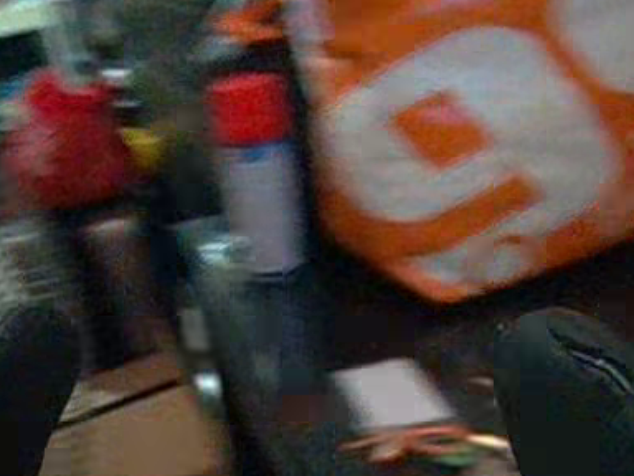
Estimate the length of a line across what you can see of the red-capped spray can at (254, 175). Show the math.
Actual size ≈ 7.8 cm
Edge pixels: (220, 181), (298, 169)
Apparent size = √((298 - 220)² + (181 - 169)²) = 79 px
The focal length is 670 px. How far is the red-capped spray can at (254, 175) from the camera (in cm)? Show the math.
Distance from the camera = focal length × actual size / apparent size = 670 × 7.8 / 79 = 66.2 cm
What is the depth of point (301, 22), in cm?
55.7
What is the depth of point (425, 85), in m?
0.512
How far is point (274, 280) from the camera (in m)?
0.701
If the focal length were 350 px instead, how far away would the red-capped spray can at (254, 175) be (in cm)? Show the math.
Distance from the camera = focal length × actual size / apparent size = 350 × 7.8 / 79 = 34.6 cm
